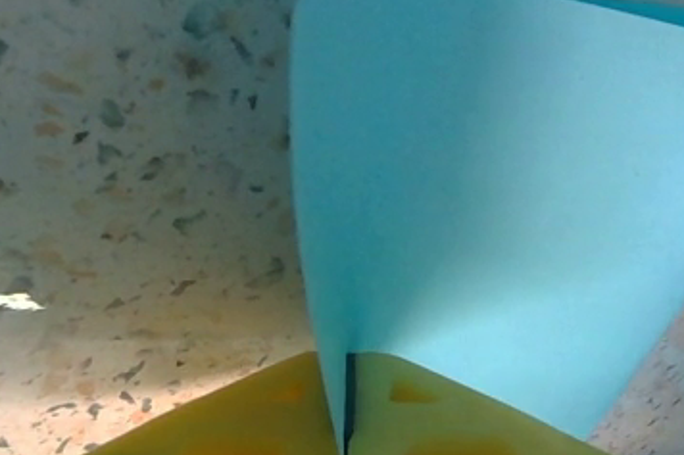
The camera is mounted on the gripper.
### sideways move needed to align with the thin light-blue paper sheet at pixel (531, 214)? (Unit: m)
Roughly 0.023m to the right for the thin light-blue paper sheet at pixel (531, 214).

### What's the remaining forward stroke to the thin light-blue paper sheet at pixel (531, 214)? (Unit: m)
0.012m more.

